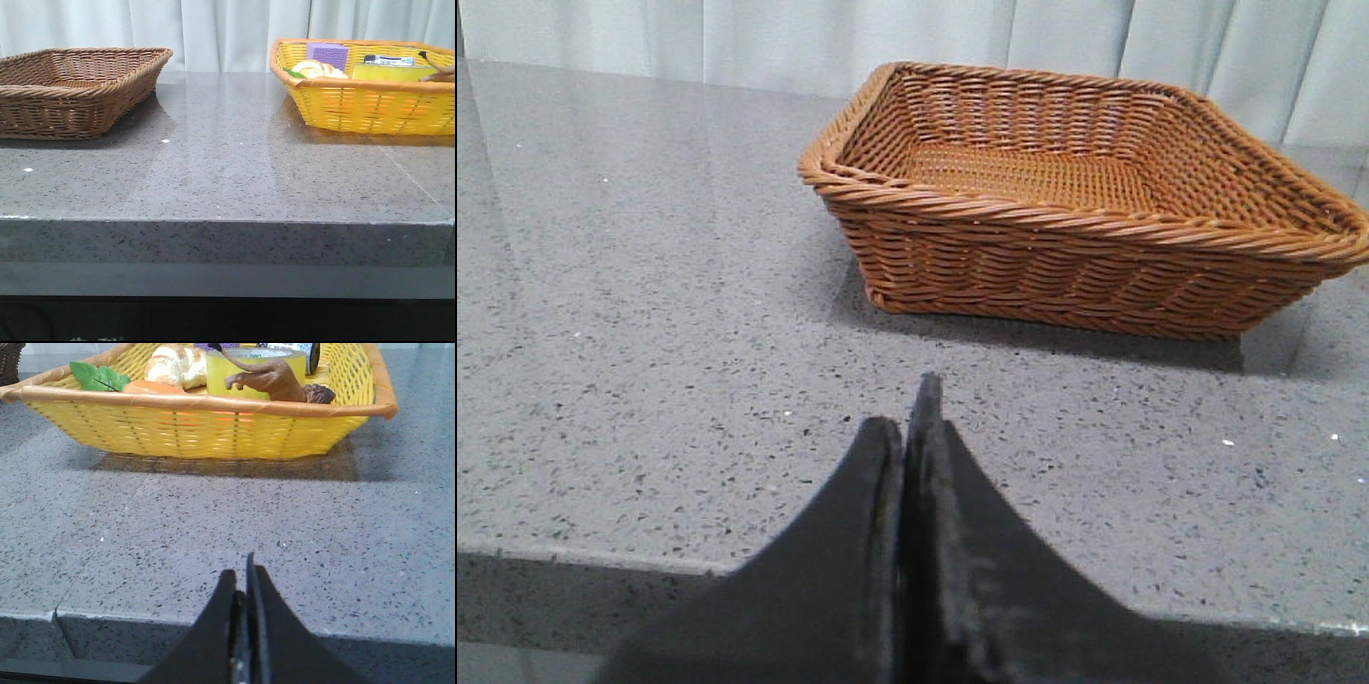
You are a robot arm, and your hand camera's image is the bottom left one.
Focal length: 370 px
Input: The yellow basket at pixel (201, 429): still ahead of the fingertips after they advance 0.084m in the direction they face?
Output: yes
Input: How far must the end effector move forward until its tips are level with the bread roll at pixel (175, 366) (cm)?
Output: 36.9
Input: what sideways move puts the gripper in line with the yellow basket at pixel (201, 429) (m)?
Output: 0.031 left
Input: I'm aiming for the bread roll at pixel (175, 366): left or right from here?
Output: left
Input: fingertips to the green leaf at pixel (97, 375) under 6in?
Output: no
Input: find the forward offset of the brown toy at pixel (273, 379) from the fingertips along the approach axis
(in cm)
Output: 22.7
